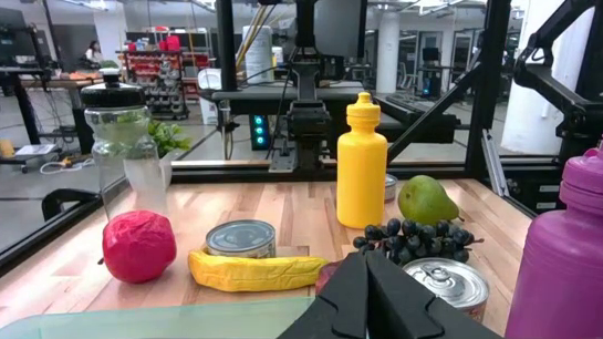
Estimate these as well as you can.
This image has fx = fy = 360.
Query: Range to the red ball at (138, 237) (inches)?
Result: approximately 15.0 in
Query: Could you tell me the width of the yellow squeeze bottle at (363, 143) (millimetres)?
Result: approximately 70 mm
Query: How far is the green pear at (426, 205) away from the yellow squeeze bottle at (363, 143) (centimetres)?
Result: approximately 13.2 cm
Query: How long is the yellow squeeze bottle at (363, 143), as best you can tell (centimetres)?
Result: approximately 19.6 cm
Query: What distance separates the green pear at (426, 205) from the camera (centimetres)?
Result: approximately 52.5 cm
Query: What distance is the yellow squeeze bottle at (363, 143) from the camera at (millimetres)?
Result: approximately 493 mm
